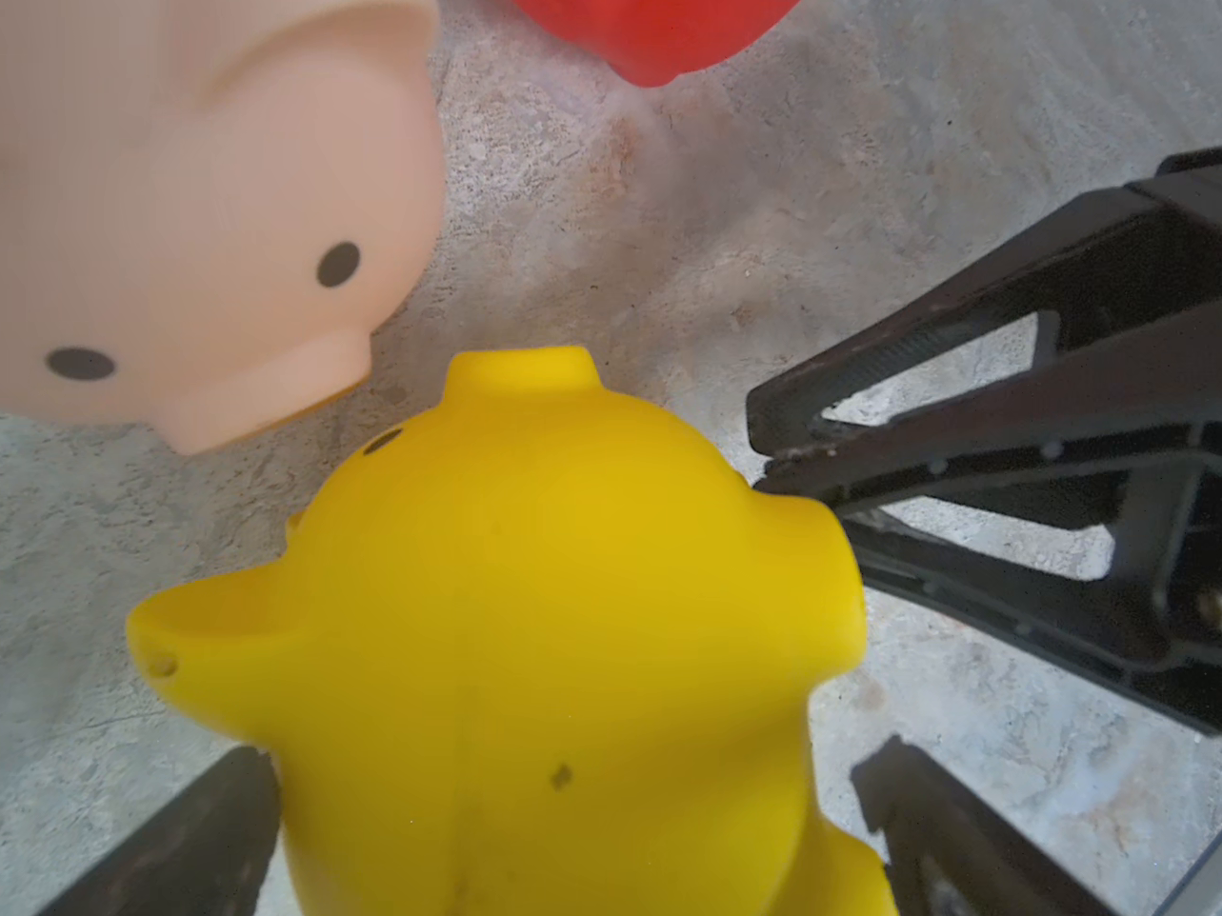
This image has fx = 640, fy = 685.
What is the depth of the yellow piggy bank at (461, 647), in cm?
8.5
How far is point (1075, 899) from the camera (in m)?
0.063
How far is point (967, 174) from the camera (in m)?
0.230
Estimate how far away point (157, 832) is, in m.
0.074
